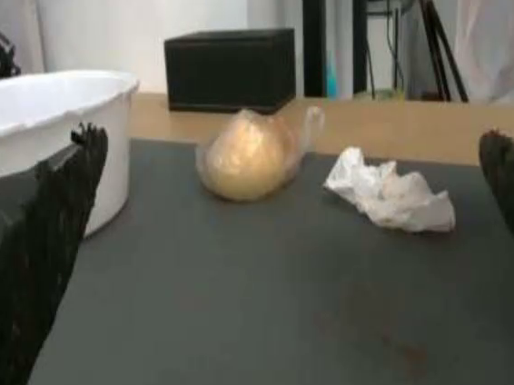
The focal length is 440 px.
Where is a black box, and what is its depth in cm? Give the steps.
Position in the image: (221, 70)
Edges: (166, 74), (295, 70)
Size in the image = sqrt((295 - 166)^2 + (74 - 70)^2) = 129 px
Real size: about 22.6 cm
Depth = focal length * real size / size in the image = 440 * 22.6 / 129 = 77.1 cm
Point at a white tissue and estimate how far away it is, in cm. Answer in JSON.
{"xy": [396, 202], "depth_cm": 37.2}
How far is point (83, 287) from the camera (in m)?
0.33
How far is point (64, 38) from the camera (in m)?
1.03
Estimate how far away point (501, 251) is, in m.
0.33
